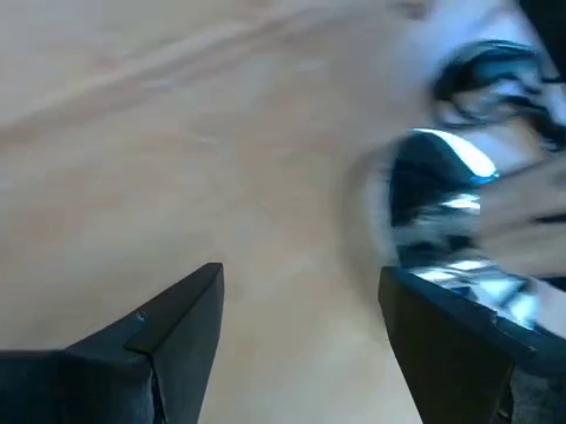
**Please report the distance between the lens and the point at (316, 256). Give it in centimetres. Just the number.**
14.5

**Straight-line distance, the point at (291, 230) to the point at (465, 371) in centimetres? Just the number.**
8.1

**What's the straight distance from the point at (494, 21) over to the point at (283, 352) in centimetres? Just the number.**
27.3

**How far are the point at (57, 279) and the point at (453, 358) from each other in centimetres? Just the number.**
9.6

**What's the z-distance of the point at (453, 358) from the camera in centimetres? Just the number.**
7.2

**How far from the camera would you say the point at (291, 230) is in centimetres? Just the number.**
14.2

**Work out whether the point at (494, 21) or the point at (57, 279) is the more distant one.**
point at (494, 21)

**Which is farther away in this picture, the point at (465, 371) or the point at (283, 352)?**
point at (283, 352)

